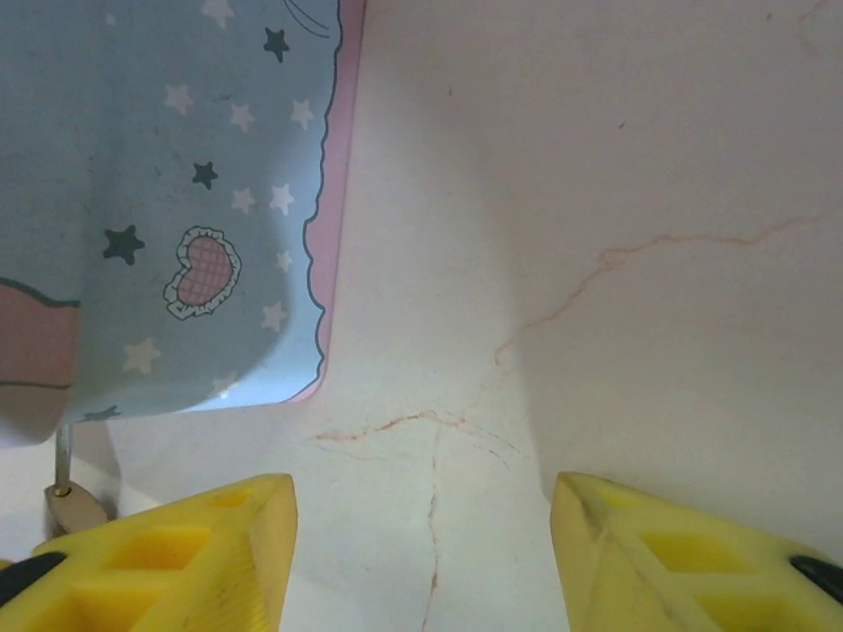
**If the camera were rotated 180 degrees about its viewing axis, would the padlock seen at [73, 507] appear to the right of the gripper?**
yes

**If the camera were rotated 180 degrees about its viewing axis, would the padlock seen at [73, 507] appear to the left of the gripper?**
no

